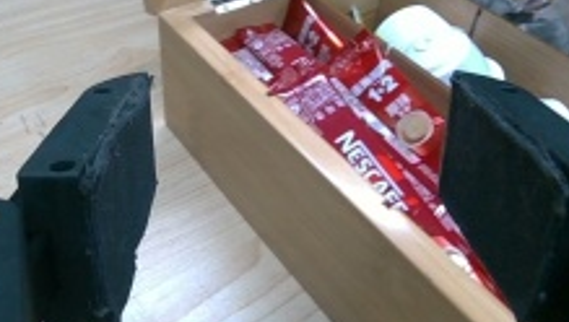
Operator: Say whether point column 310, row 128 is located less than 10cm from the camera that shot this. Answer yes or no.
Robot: no
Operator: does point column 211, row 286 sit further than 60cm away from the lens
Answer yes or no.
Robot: no
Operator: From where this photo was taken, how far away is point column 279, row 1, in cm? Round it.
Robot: 29cm
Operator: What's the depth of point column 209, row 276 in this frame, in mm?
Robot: 253mm
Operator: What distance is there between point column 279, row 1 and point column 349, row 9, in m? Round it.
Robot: 0.06m
